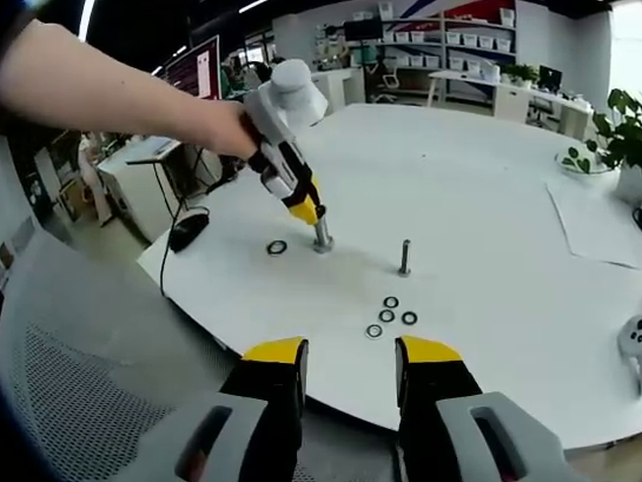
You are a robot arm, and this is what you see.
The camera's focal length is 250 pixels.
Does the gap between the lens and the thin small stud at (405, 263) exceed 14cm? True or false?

True

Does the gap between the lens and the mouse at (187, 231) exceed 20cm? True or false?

True

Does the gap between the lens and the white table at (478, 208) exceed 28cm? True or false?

True

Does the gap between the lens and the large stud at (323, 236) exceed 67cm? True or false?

False

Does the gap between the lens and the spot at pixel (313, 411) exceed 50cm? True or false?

False

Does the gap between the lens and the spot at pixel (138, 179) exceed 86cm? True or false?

True

